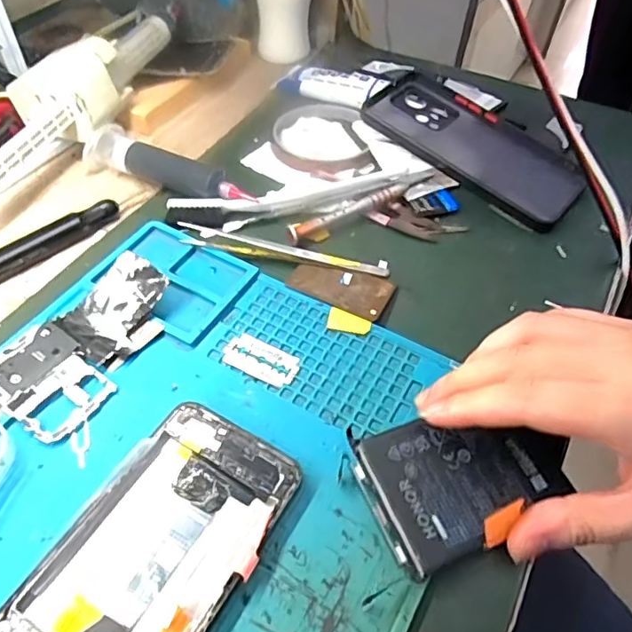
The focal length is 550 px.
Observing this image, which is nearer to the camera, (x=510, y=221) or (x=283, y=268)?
(x=283, y=268)

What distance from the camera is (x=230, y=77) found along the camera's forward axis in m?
0.48

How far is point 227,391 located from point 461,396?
11.8cm

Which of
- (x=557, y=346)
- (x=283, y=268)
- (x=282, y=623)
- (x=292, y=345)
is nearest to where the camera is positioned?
(x=282, y=623)

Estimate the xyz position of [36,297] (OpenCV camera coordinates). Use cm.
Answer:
(-17.1, -1.1, 32.6)

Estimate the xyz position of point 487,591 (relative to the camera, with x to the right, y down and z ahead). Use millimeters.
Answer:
(71, 115, 234)

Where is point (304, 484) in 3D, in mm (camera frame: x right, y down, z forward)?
(-6, 79, 257)

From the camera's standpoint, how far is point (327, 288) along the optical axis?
0.34 m

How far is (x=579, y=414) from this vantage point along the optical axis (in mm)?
222

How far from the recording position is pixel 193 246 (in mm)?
349

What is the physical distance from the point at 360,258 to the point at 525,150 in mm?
170

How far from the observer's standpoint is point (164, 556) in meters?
0.23

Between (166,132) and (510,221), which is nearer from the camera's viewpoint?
(510,221)

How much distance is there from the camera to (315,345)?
0.31 metres

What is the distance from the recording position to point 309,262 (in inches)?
13.67

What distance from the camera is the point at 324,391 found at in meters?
0.29

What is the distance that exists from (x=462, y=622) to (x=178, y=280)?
0.759ft

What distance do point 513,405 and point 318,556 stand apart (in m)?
0.10

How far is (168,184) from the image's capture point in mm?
384

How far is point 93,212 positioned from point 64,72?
11.3cm

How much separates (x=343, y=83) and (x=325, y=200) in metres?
0.14

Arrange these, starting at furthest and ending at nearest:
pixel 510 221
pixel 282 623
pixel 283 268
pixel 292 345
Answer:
pixel 510 221 > pixel 283 268 > pixel 292 345 > pixel 282 623

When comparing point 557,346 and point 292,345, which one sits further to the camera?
point 292,345
